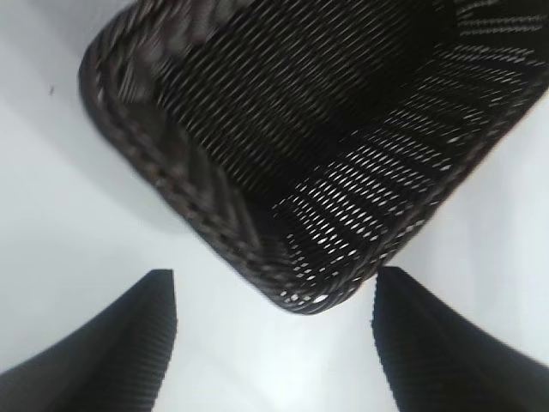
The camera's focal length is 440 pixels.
Q1. Give me the depth of the point at 285,161.
A1. 33cm.

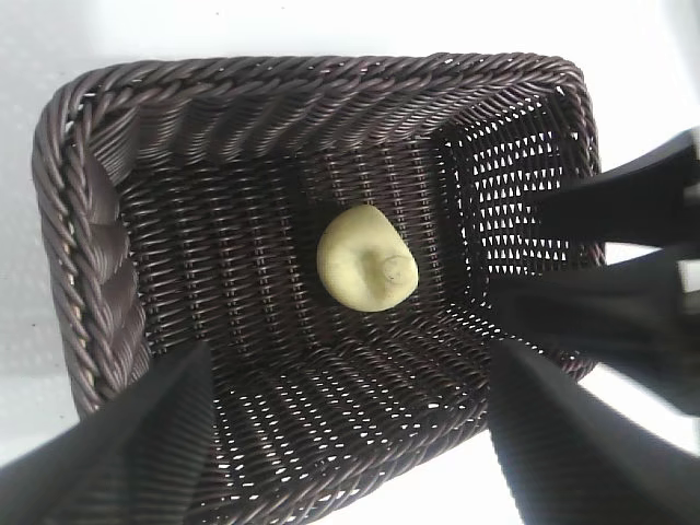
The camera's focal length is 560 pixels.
Q2. Give me the depth of the point at 154,197.
A2. 29cm.

